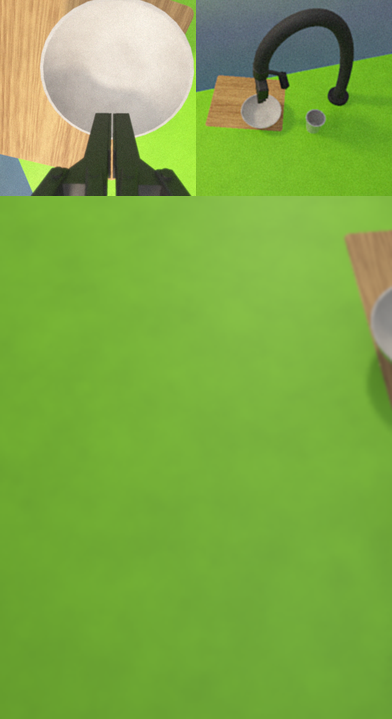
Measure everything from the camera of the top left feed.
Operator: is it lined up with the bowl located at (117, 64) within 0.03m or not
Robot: yep
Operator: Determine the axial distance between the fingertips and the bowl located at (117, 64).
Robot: Close to 4.2in.
